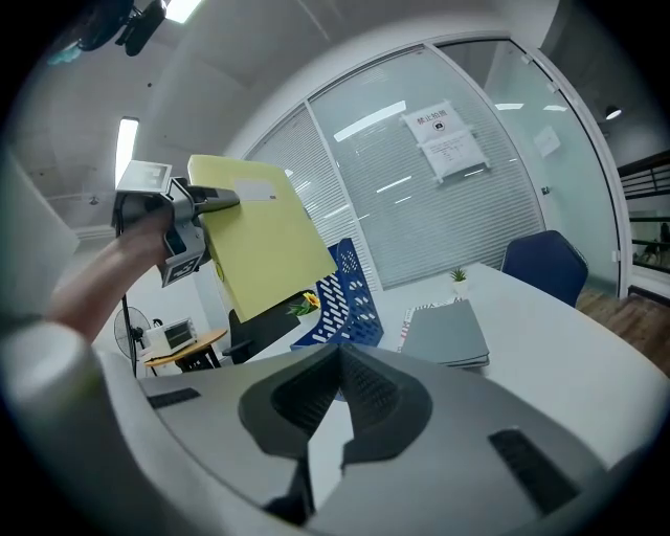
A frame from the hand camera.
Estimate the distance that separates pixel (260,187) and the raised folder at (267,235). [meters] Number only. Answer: 0.113
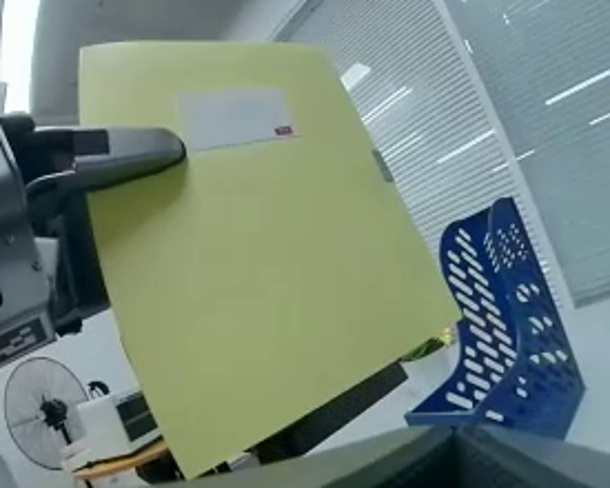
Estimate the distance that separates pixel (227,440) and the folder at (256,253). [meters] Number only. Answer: 0.114
